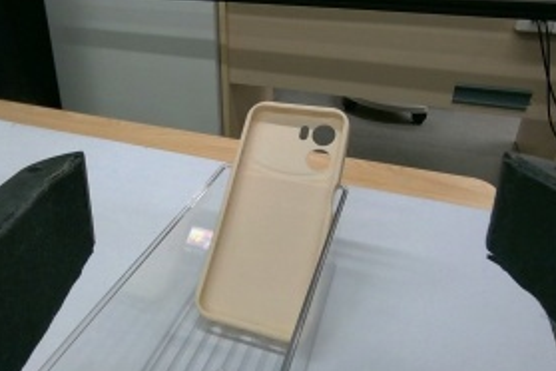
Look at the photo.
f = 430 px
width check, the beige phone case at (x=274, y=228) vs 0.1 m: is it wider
no
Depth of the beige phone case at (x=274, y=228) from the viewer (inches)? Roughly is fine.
The camera is 12 in from the beige phone case at (x=274, y=228).
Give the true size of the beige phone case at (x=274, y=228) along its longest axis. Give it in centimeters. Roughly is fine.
Probably 17 cm.
